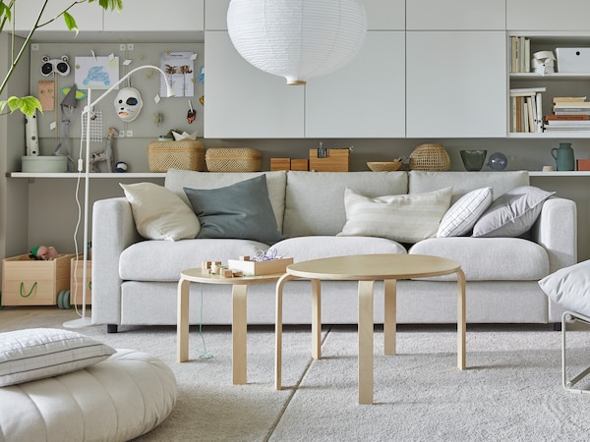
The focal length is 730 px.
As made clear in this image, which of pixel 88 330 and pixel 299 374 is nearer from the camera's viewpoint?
pixel 299 374

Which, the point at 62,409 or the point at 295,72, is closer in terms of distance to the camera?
the point at 62,409

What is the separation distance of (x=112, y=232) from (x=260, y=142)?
168cm

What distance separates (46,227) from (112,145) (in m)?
0.75

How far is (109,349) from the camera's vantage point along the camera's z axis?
2.20m

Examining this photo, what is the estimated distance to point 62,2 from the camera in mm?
4883

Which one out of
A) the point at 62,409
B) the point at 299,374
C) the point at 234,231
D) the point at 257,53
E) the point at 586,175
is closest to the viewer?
the point at 62,409

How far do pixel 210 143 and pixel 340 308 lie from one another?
1.98 meters

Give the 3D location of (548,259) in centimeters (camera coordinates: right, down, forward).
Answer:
(128, 20, 369)

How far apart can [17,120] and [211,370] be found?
293 centimetres

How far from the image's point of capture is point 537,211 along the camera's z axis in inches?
151

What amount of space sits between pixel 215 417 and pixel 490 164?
10.8 ft

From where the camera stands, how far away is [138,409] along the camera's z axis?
2.07 meters

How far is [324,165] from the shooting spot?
4.89 metres

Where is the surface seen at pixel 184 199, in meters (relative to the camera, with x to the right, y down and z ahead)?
(-0.66, -0.13, 4.41)

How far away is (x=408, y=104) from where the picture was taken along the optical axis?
482 cm

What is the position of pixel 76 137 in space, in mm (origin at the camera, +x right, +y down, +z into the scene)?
(-1565, -601, 5242)

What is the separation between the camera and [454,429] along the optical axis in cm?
219

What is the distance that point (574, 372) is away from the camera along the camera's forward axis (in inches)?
114

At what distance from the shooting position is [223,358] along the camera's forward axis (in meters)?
3.22

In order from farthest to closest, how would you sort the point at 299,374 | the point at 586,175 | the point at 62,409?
1. the point at 586,175
2. the point at 299,374
3. the point at 62,409

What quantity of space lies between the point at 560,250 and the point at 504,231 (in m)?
0.29

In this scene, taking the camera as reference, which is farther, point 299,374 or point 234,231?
point 234,231
